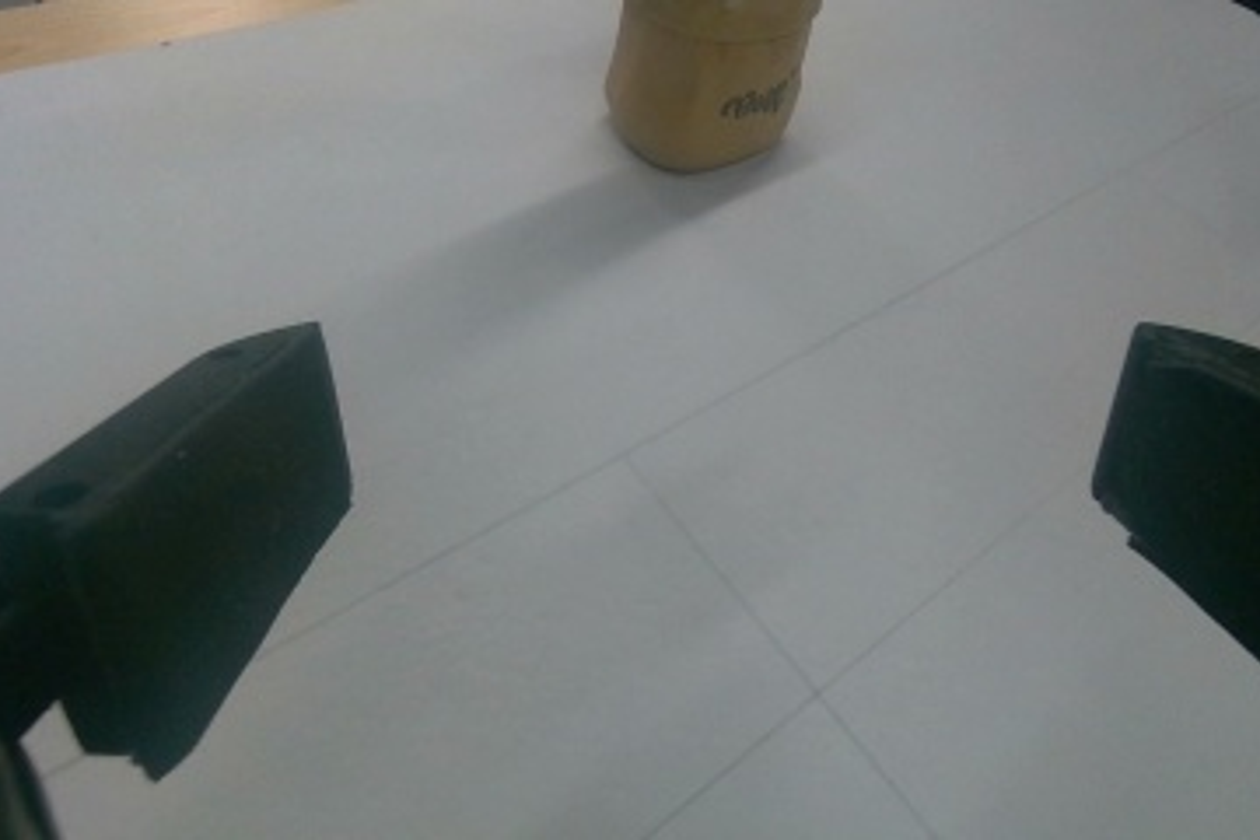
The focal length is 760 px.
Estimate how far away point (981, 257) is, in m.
0.324
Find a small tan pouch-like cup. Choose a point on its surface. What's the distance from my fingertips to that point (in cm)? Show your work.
Where the fingertips would meet: at (705, 387), depth: about 10.8 cm
Small tan pouch-like cup: at (705, 64), depth: about 29.0 cm
Forward = object depth - fingertip depth = 29.0 - 10.8 = 18.2 cm
Right of the fingertips: about 0.8 cm
Down from the fingertips: about -13.2 cm
Straight-line distance = sqrt(forward^2 + right^2 + down^2) = sqrt(18.2^2 + 0.8^2 + (-13.2)^2) = 22.5 cm
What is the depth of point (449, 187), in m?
0.311
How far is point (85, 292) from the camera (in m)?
0.257
